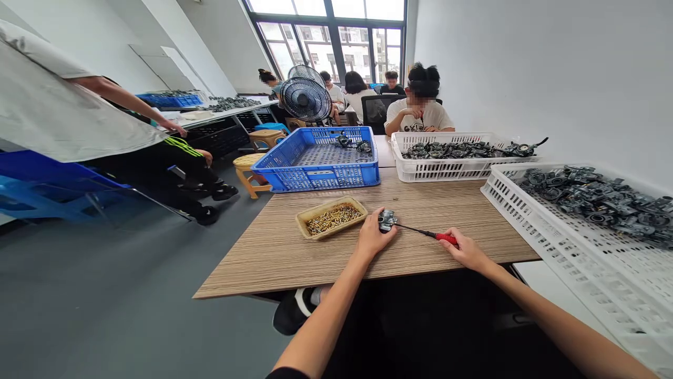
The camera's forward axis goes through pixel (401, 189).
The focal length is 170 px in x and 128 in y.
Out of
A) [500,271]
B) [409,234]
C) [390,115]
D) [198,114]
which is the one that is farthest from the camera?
[198,114]

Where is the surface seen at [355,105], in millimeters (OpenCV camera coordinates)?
(-517, -1246, 1876)

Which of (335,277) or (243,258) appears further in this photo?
(243,258)

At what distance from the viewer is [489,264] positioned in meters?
0.36

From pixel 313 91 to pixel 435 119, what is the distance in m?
1.11

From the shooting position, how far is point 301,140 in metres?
0.96

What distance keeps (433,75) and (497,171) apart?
0.84m

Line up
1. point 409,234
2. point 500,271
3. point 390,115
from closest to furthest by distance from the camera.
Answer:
1. point 500,271
2. point 409,234
3. point 390,115

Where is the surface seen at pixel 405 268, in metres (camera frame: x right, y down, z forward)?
(0.010, 0.245, 0.394)

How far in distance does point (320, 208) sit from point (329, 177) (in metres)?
0.17

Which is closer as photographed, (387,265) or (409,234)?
(387,265)

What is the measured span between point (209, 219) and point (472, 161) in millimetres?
2055

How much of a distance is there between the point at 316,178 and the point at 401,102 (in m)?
0.98

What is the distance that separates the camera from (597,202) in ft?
1.82

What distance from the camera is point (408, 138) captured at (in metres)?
0.94

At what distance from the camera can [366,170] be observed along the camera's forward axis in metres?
0.62

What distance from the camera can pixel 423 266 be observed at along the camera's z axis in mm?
400

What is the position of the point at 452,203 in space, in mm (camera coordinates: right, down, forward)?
(195, 68, 643)

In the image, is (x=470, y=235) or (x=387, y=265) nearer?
(x=387, y=265)

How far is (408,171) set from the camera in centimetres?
67.2

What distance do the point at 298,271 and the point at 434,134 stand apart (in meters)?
1.01

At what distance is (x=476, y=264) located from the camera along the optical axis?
0.37m

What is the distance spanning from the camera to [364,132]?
100.0cm
